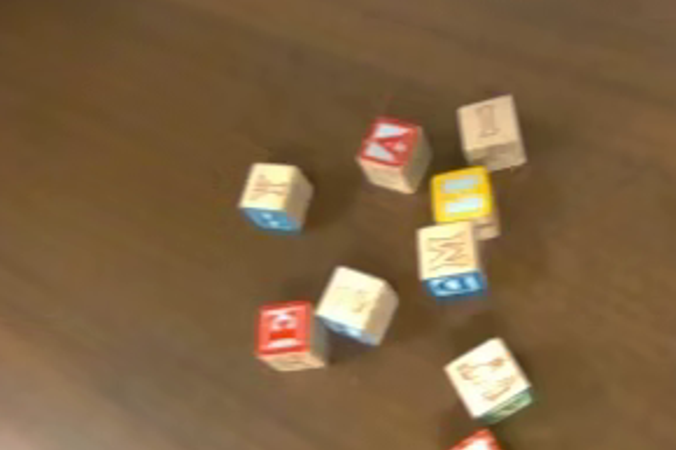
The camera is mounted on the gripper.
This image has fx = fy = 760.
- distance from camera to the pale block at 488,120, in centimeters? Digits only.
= 42.4
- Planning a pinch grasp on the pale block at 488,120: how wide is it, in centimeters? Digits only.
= 3.2
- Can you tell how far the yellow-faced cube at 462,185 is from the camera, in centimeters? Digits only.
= 41.4
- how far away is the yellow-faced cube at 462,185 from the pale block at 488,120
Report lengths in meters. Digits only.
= 0.042
